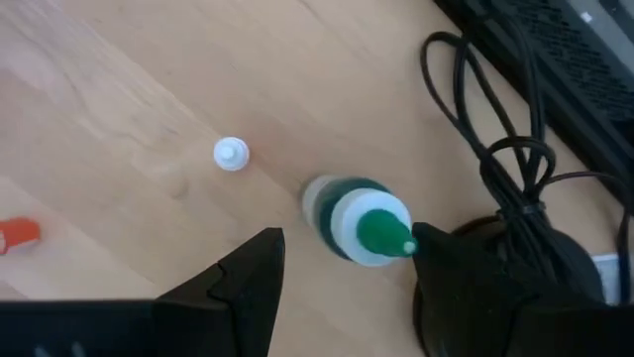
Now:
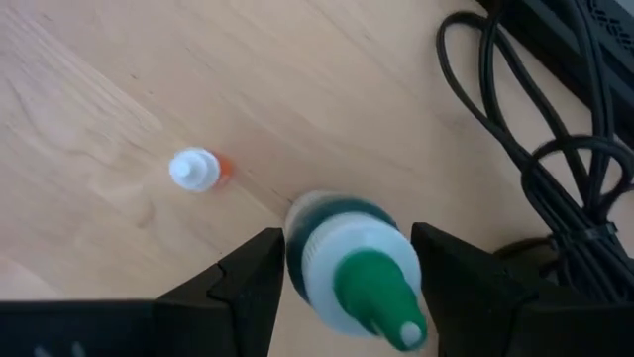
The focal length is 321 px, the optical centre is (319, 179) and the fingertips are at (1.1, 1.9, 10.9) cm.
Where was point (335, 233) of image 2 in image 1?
[355, 202]
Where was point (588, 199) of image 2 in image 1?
[527, 184]
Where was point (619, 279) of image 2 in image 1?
[545, 244]
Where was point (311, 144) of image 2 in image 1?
[317, 135]
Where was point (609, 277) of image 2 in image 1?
[538, 241]
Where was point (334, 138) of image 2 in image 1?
[335, 131]
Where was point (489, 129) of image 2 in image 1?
[458, 128]
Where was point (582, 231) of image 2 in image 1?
[521, 207]
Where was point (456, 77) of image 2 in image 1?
[435, 87]
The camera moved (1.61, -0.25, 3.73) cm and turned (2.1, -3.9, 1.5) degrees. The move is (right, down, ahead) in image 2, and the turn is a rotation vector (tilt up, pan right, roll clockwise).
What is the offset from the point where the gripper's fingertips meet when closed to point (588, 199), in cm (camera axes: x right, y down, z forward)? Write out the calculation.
Match in image 1: (527, 184)
Lens distortion: small
Without the rotation = (527, 184) rotated by (-2.1, 3.9, -1.5) degrees = (560, 190)
Parallax in x = 560 - 588 = -28 px
Pixels from centre = 560 - 319 = 241 px
Depth = (focal length * move right - pixels from centre * move ahead) / parallax = (321 * 1.61 - 241 * 3.73) / (-28) = (516.81 - 898.93) / (-28) = -382.12 / (-28) = 13.6 cm
Right of the camera ≈ 11.6 cm
Down from the camera ≈ 0.9 cm
From the fingertips = (right, down, depth) - fingertips = (11.6, 0.9, 13.6) - (1.1, 1.9, 10.9) = (10.5, -1.0, 2.7) cm
Would the fingertips close on that exact spot? no
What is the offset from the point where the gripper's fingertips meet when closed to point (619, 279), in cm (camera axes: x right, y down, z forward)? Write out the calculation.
Match in image 1: (545, 244)
Lens distortion: small
Without the rotation = (545, 244) rotated by (-2.1, 3.9, -1.5) degrees = (583, 254)
Parallax in x = 583 - 619 = -36 px
Pixels from centre = 583 - 319 = 264 px
Depth = (focal length * move right - pixels from centre * move ahead) / parallax = (321 * 1.61 - 264 * 3.73) / (-36) = (516.81 - 984.72) / (-36) = -467.91 / (-36) = 13.0 cm
Right of the camera ≈ 12.3 cm
Down from the camera ≈ 4.1 cm
From the fingertips = (right, down, depth) - fingertips = (12.3, 4.1, 13.0) - (1.1, 1.9, 10.9) = (11.2, 2.2, 2.1) cm
Would the fingertips close on that exact spot? no
